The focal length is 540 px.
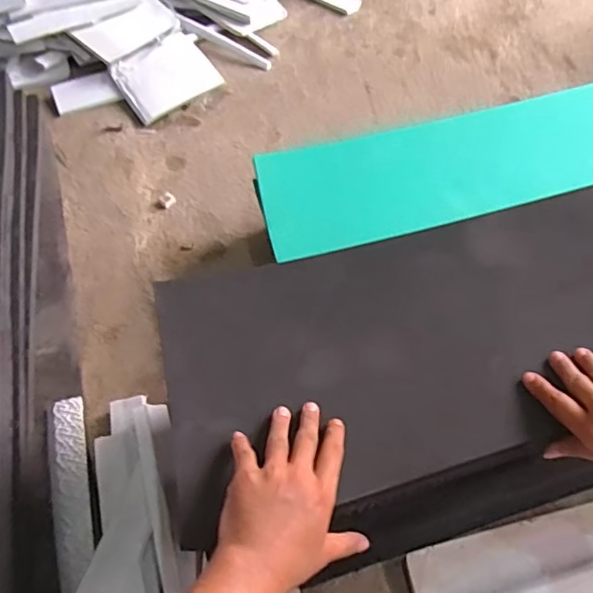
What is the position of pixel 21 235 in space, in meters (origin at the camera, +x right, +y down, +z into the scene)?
(-0.442, -0.100, 0.884)

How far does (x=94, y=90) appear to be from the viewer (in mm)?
1090

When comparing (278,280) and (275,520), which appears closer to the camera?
(275,520)

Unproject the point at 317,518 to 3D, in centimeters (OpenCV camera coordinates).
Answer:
(1.8, 18.7, 46.7)

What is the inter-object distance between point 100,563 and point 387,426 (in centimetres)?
39.1

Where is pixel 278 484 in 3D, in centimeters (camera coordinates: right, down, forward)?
(-1.5, 15.9, 46.8)

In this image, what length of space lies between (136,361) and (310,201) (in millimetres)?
364

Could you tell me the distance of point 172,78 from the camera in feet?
3.643

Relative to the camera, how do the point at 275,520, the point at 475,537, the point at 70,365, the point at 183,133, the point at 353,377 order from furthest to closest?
the point at 183,133 → the point at 70,365 → the point at 475,537 → the point at 353,377 → the point at 275,520

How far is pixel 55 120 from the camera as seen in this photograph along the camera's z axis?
1.074 m

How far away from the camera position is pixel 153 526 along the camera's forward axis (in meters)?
0.706

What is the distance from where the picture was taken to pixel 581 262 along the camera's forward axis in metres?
0.634

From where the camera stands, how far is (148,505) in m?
0.716

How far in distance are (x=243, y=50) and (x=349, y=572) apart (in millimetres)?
1010

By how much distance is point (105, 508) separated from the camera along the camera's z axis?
2.318ft

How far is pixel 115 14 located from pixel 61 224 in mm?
499

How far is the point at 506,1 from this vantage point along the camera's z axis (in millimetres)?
1186

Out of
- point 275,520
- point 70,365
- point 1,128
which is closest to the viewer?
point 275,520

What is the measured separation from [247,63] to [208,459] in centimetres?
89.8

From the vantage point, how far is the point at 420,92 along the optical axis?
1081 mm

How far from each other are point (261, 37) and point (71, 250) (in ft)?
2.080

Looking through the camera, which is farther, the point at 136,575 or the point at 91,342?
the point at 91,342
